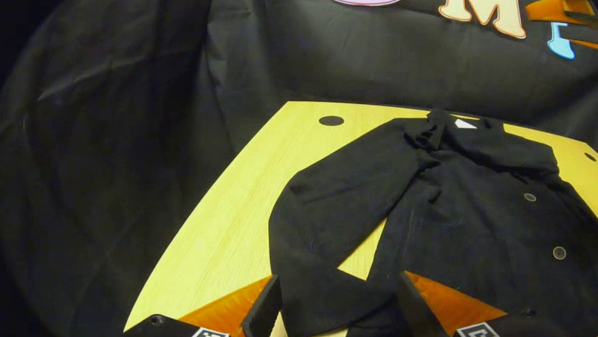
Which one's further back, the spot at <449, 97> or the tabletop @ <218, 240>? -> The spot at <449, 97>
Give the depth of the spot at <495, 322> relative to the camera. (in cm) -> 4.7 cm
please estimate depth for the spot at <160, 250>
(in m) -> 0.481 m
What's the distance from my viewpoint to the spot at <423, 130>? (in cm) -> 33.3 cm
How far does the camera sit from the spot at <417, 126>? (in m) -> 0.354 m
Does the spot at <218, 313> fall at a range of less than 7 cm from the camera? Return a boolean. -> False
